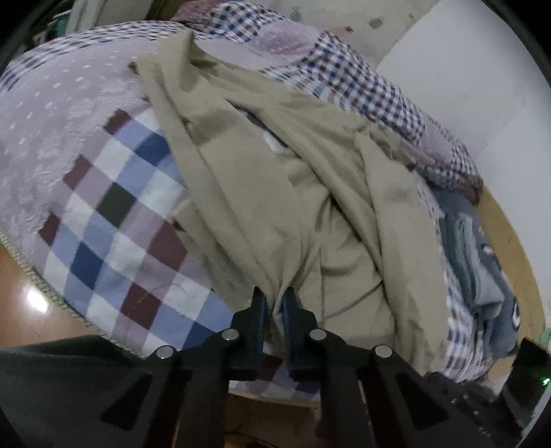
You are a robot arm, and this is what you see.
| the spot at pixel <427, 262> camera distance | 0.20 m |
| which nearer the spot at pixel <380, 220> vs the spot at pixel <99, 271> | the spot at pixel <99, 271> |
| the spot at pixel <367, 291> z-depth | 0.16 m |
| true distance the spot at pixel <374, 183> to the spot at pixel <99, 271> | 0.24 m |
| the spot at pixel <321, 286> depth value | 0.14 m |
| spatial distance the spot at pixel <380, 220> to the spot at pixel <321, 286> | 0.09 m |
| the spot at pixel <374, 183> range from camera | 0.19 m |
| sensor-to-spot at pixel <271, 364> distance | 0.15 m |
